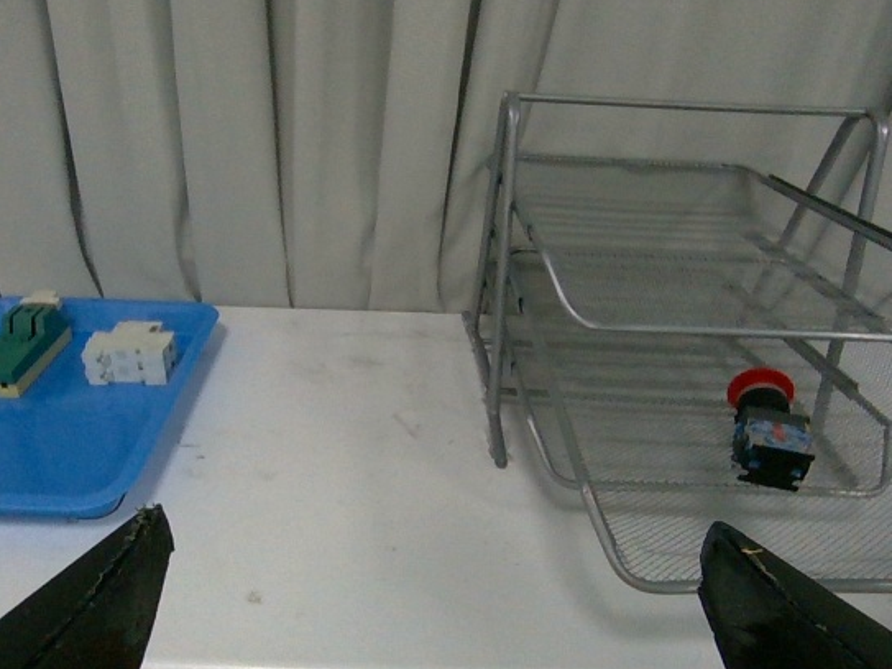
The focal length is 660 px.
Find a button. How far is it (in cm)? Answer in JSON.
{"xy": [769, 426], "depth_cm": 38.4}
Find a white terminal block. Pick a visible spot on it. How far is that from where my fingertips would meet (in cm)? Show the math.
Where the fingertips would meet: pixel (423, 516), depth ≈ 10.2 cm
White terminal block: pixel (130, 355), depth ≈ 62.0 cm
Forward = object depth - fingertip depth = 62.0 - 10.2 = 51.8 cm
Right of the fingertips ≈ -23.2 cm
Down from the fingertips ≈ -4.2 cm
Distance = √(forward² + right² + down²) = √(51.8² + (-23.2)² + (-4.2)²) = 56.9 cm
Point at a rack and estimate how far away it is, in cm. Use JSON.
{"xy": [629, 322], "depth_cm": 41.1}
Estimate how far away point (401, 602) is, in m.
0.42
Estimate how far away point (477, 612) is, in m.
0.41
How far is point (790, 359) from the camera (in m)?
0.62
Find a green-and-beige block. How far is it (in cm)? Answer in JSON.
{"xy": [18, 349], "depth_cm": 64.0}
